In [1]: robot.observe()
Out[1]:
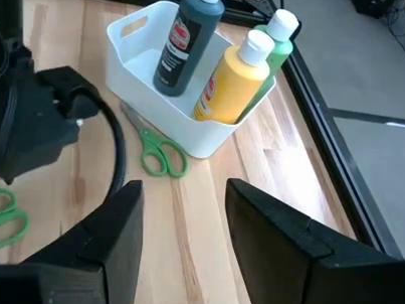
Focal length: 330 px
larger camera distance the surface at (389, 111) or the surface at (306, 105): surface at (389, 111)
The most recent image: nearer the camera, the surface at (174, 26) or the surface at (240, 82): surface at (240, 82)
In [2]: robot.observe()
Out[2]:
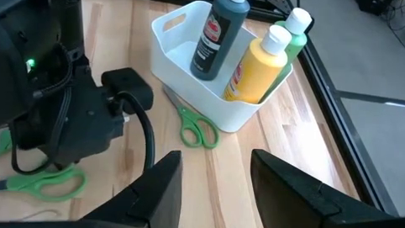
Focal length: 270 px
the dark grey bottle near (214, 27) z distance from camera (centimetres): 38
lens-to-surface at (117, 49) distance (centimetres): 45
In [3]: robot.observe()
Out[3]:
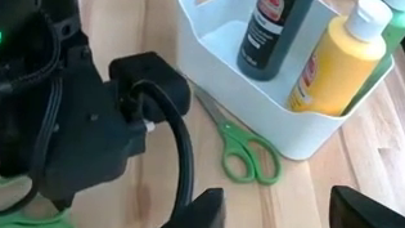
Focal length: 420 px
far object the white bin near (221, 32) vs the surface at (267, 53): white bin near (221, 32)
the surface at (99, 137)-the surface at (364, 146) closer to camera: surface at (99, 137)
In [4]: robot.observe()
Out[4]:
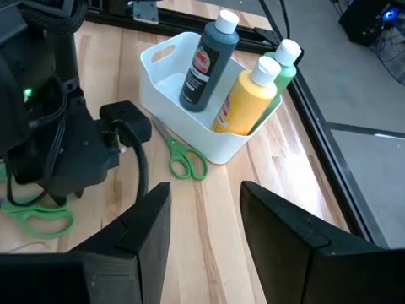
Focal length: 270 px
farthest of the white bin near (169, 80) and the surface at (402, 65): surface at (402, 65)
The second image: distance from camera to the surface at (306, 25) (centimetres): 35
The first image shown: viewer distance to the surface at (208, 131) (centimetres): 37
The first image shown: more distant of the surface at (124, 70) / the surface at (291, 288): surface at (124, 70)
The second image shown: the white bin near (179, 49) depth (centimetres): 49
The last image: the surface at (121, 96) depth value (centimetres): 43
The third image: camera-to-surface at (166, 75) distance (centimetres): 28
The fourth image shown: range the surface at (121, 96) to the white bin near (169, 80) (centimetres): 9
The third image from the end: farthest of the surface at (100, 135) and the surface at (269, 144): surface at (269, 144)
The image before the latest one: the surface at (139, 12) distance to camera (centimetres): 49
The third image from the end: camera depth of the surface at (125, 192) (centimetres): 7
